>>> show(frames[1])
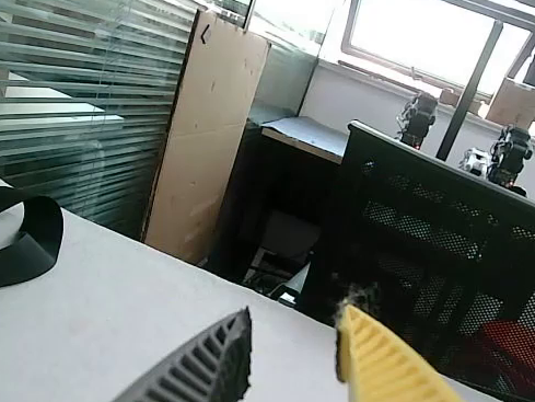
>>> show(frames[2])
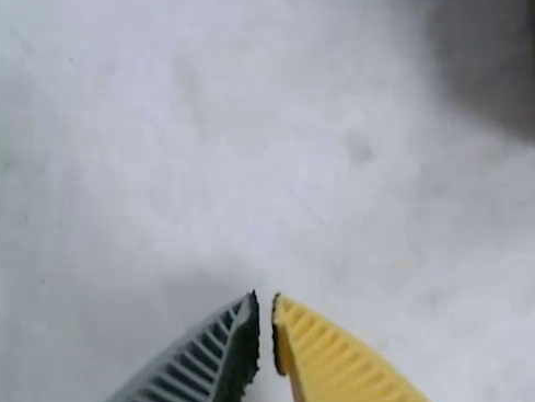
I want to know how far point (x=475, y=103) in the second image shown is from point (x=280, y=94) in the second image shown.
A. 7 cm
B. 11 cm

A

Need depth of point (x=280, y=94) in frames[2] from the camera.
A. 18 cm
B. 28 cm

A

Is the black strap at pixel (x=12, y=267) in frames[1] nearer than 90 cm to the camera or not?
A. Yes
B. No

A

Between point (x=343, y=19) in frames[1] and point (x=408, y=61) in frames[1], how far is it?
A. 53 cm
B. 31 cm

B

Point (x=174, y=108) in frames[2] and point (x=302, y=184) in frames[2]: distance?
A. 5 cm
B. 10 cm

A

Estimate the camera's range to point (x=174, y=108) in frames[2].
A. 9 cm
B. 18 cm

B

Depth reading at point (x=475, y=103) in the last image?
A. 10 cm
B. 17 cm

B

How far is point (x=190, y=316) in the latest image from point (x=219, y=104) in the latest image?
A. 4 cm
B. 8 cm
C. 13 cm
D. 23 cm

B

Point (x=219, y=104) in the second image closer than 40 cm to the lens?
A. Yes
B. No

A

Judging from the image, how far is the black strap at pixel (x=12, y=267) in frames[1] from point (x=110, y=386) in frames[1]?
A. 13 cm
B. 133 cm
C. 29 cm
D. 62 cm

A

